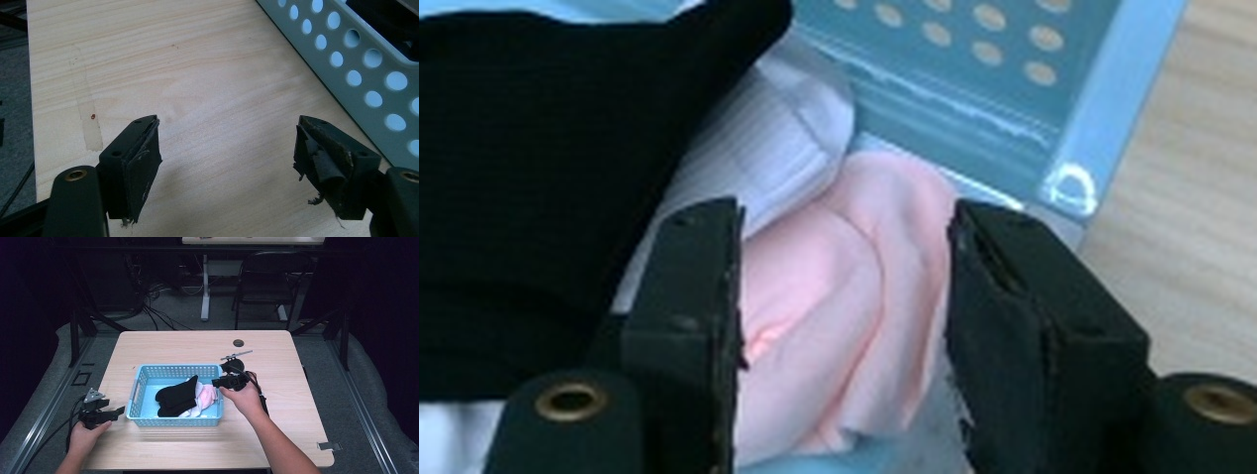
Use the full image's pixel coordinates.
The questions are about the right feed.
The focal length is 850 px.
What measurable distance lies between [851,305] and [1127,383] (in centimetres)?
13.7

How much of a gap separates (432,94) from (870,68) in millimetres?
130

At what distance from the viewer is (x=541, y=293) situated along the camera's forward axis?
8.02 inches

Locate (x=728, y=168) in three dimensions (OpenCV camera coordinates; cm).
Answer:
(-2.9, -1.8, 22.0)

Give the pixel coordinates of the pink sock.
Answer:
(863, 312)

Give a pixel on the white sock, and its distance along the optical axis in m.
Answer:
(766, 137), 0.219 m

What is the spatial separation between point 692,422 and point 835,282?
0.143 metres

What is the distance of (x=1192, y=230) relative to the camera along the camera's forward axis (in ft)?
0.746

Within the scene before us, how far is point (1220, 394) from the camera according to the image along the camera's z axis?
0.240 feet

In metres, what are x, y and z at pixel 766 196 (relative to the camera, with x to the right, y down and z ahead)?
(-0.019, -0.010, 0.214)

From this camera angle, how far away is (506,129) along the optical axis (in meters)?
0.229

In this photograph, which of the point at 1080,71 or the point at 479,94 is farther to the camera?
the point at 479,94

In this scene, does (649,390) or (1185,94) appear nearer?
(649,390)

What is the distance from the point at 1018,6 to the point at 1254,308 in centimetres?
9.6

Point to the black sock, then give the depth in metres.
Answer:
(494, 191), 0.222 metres

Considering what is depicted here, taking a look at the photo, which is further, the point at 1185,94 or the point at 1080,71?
the point at 1185,94

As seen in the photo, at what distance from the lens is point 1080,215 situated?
147mm

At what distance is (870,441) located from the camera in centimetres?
22.0

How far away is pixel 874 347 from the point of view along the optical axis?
0.207m

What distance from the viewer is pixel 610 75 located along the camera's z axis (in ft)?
0.739

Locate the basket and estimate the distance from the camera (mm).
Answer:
(1037, 2), 197 mm
